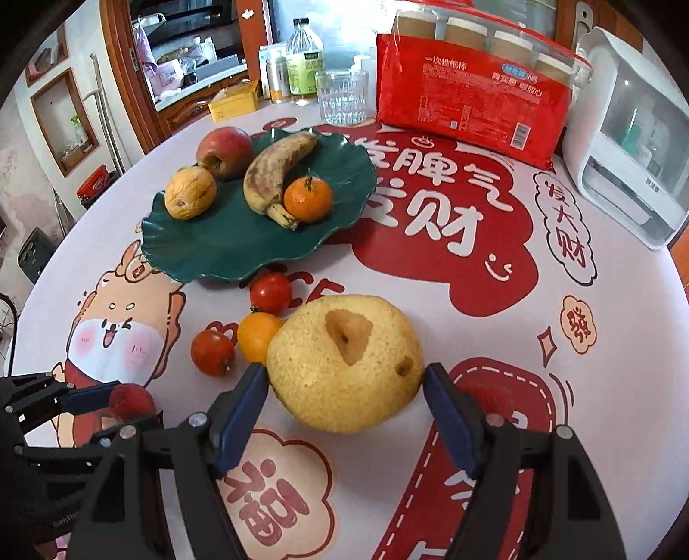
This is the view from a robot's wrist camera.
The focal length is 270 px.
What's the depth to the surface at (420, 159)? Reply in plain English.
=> The depth is 28.1 cm.
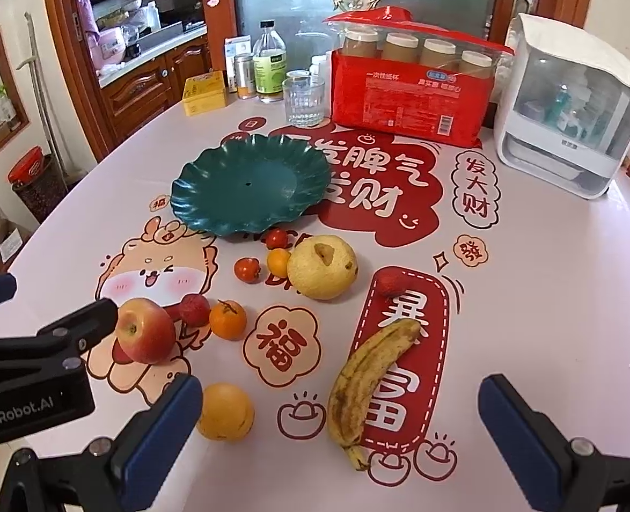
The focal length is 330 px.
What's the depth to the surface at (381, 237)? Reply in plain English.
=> The depth is 41.6 cm.
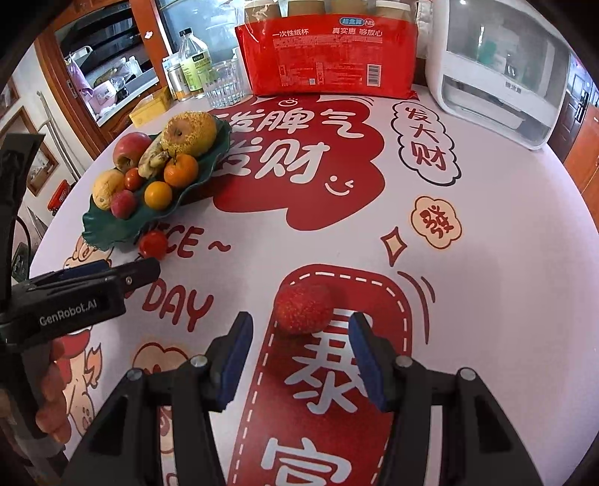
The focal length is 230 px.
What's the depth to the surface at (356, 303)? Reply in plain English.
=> The depth is 14.6 cm.
